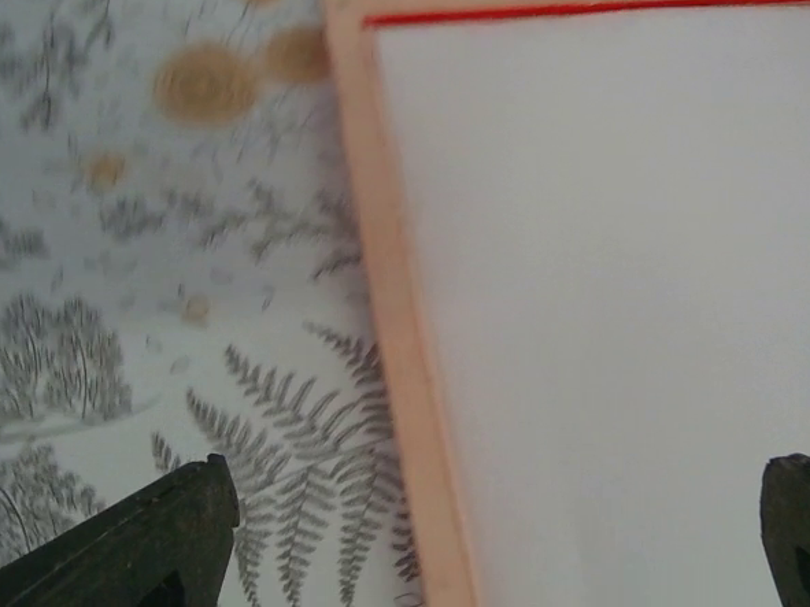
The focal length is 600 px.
Euclidean distance to the board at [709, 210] from fingertips: 21 cm
